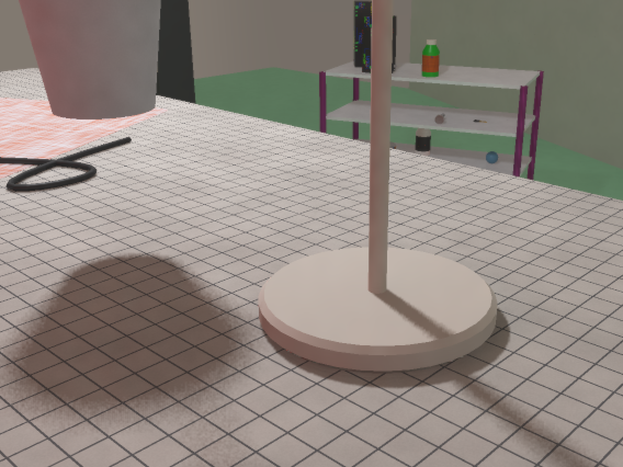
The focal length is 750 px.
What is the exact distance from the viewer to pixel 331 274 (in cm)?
40.4

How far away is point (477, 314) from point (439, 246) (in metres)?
0.122

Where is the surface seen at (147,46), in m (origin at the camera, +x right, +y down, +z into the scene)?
(-0.093, -0.107, 0.436)

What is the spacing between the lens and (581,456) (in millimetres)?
279

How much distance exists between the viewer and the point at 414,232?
498 mm

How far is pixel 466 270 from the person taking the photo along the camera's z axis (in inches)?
16.00

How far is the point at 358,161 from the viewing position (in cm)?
66.2

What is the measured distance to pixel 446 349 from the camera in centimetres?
33.6

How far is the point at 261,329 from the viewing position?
0.378 m

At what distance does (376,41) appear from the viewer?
13.26 inches

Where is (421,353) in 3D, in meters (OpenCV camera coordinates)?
(0.049, 0.053, 0.332)

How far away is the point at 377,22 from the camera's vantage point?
334mm

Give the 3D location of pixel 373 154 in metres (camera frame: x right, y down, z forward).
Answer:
(0.030, -0.038, 0.356)
